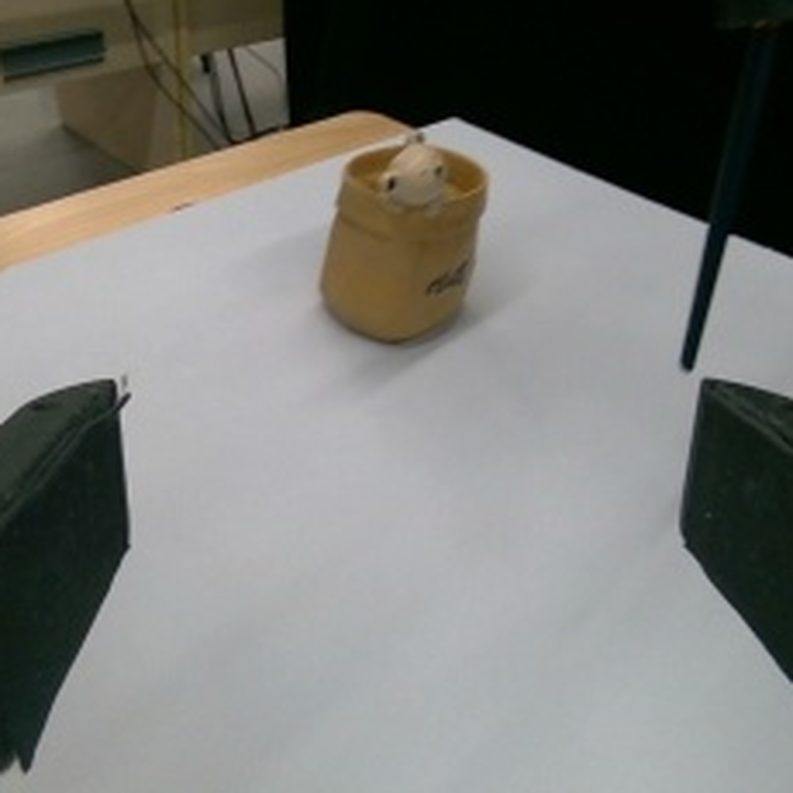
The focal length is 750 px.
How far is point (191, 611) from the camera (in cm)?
26.4
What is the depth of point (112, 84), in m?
1.82
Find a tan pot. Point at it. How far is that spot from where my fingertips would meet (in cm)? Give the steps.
Where the fingertips would meet: pixel (392, 429), depth ≈ 11.4 cm
Tan pot: pixel (401, 249), depth ≈ 35.7 cm
Ahead = object depth - fingertip depth = 35.7 - 11.4 = 24.3 cm
Right of the fingertips ≈ 2.5 cm
Down from the fingertips ≈ -6.9 cm
Straight-line distance = √(ahead² + right² + down²) = √(24.3² + 2.5² + (-6.9)²) = 25.4 cm
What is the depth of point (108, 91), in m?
1.86
